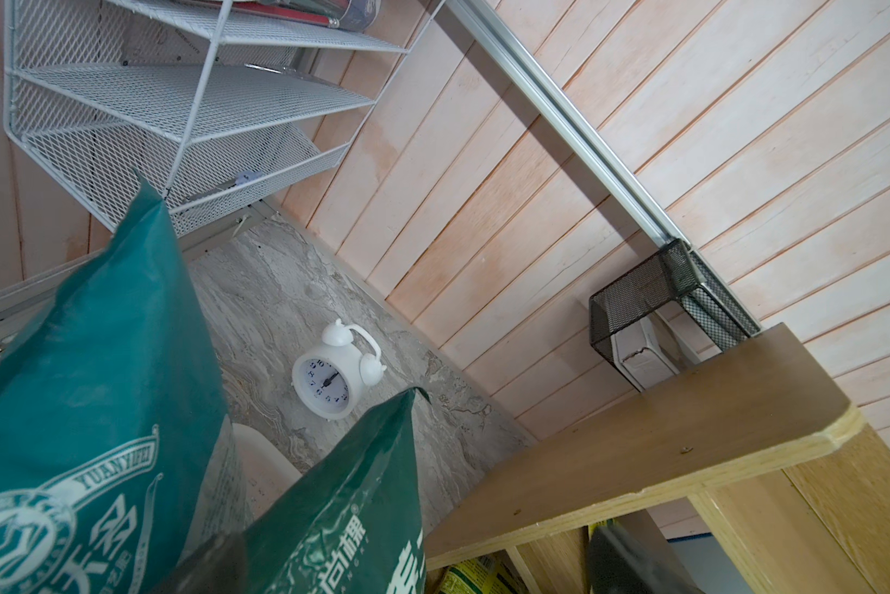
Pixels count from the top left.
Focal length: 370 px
[request] To move the teal-and-orange fertilizer bag seen at column 76, row 481 farther from the frame's centre, would a left or right pan of the camera help?
[reply] Right.
[request] Sliding the camera sideways to get the teal-and-orange fertilizer bag seen at column 76, row 481 out of the shot quickest, which way should it move, right or left?
[reply] Right.
